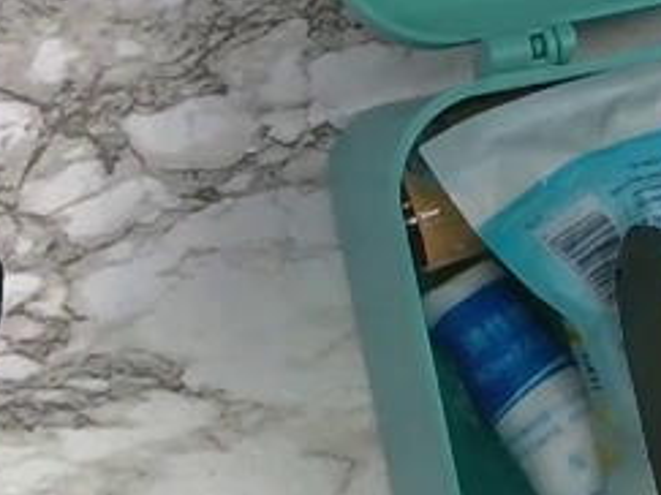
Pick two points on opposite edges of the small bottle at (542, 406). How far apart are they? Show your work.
Actual size ~ 2.8 cm
Endpoints: (498, 434), (581, 383)
Size in the image = sqrt((581 - 498)**2 + (434 - 383)**2) = 97 px
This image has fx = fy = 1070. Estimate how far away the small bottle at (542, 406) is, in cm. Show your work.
Depth = focal length * actual size / size in the image = 1070 * 2.8 / 97 = 30.9 cm
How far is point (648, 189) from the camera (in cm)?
27.3
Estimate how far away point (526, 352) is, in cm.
30.8
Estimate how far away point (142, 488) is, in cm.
33.2
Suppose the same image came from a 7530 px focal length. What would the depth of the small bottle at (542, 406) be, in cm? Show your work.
Depth = focal length * actual size / size in the image = 7530 * 2.8 / 97 = 217.4 cm
